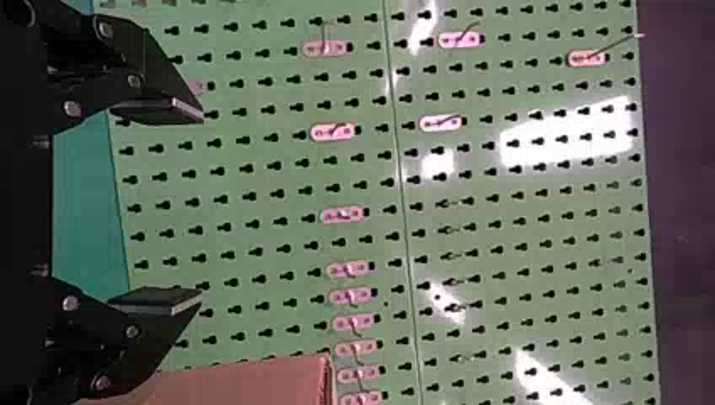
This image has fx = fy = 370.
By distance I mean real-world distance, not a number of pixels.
Input: How far does the point at column 338, row 191 sit from the point at column 167, row 215? No need to be exact. Tell me briefly.
Output: That's roughly 0.32 m.
Input: depth from camera for the point at column 387, row 142
No need to be exact. Tell me briefly.
Output: Estimated at 0.69 m.
Input: Based on this photo, what's the distance between the point at column 292, row 304 and the point at column 661, row 380? No need to be exact. Tell me briefly.
Output: Close to 0.82 m.
Input: Find the depth of the point at column 167, row 215. No need to be exact. Tell me briefly.
Output: Around 0.66 m.
Input: I need to know: is the point at column 292, row 304 over 0.9 m from the camera? Write 1 for yes and 0 for no.
Output: 0
